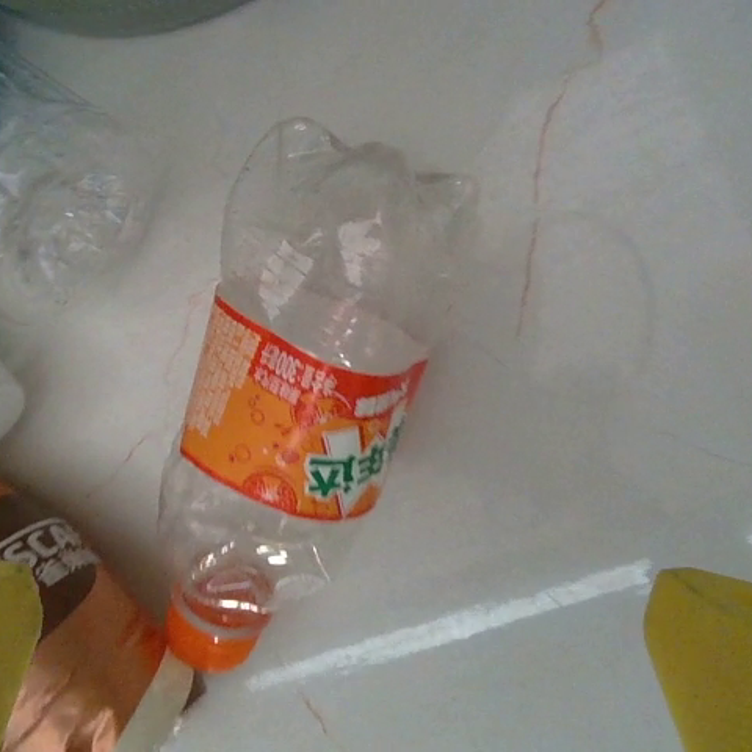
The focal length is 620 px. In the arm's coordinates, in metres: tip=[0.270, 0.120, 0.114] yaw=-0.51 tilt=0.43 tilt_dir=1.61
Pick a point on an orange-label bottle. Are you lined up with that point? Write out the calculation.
Orange-label bottle: at (306, 423)
Spot straight below the gripper: (415, 456)
Error right in the image ≈ -0.018 m
Error up in the image ≈ 0.018 m
Image right, in the arm's axes = (cos(yaw), sin(yaw)) = (cos(-0.51), sin(-0.51)) = (0.873, -0.488)
Image up, in the arm's axes = (-sin(yaw), cos(yaw)) = (0.488, 0.873)
Move = error right · image right + error up · image up = -0.018 · (0.873, -0.488) + 0.018 · (0.488, 0.873) = (-0.007, 0.024) m
Target = tip + move = (0.270, 0.120) + (-0.007, 0.024) = (0.263, 0.144) m
Length of the move = √((-0.007)² + 0.024²) = 0.025 m
Lined up (within 0.02 m)? 0.025 ≥ 0.02, so no
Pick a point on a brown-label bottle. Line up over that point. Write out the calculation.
Brown-label bottle: at (94, 647)
Spot straight below the gripper: (415, 456)
Error right in the image ≈ -0.084 m
Error up in the image ≈ -0.050 m
Image right, in the arm's axes = (cos(yaw), sin(yaw)) = (cos(-0.51), sin(-0.51)) = (0.873, -0.488)
Image up, in the arm's axes = (-sin(yaw), cos(yaw)) = (0.488, 0.873)
Move = error right · image right + error up · image up = -0.084 · (0.873, -0.488) + (-0.050) · (0.488, 0.873) = (-0.098, -0.003) m
Target = tip + move = (0.270, 0.120) + (-0.098, -0.003) = (0.172, 0.117) m
Length of the move = √((-0.098)² + (-0.003)²) = 0.098 m
Lined up already (within 0.02 m)? 0.098 ≥ 0.02, so no
